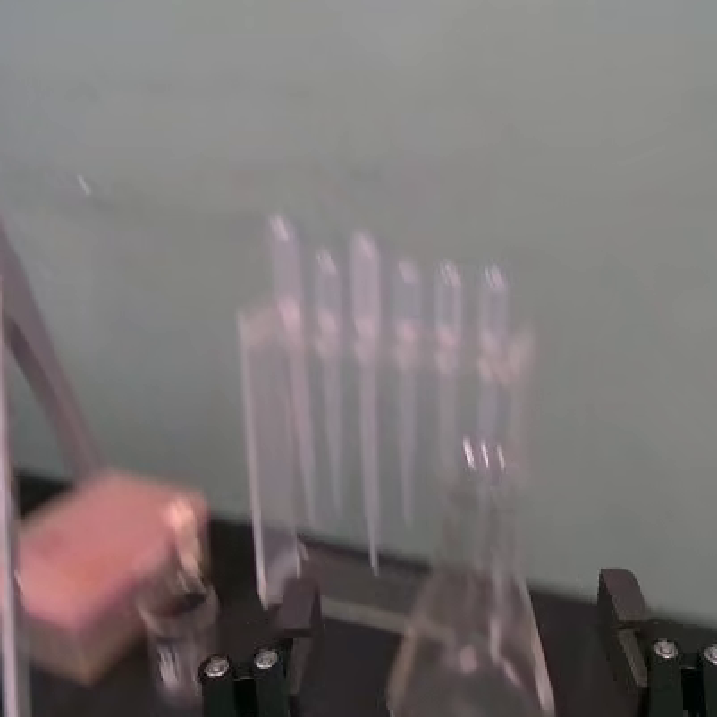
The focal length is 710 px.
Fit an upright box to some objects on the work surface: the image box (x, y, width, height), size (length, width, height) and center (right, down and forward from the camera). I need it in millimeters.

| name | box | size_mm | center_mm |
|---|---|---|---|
| small glass bottle | [138, 501, 80, 205] | [100, 39, 49] | [-105, 143, 424] |

